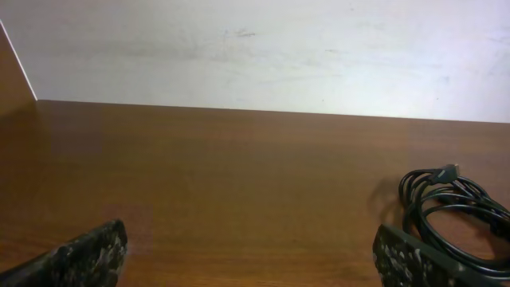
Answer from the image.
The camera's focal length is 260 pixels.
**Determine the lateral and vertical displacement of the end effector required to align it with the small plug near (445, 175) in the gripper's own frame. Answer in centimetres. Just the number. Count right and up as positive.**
(+24.3, -10.9)

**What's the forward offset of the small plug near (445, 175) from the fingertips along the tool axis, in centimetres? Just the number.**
20.7

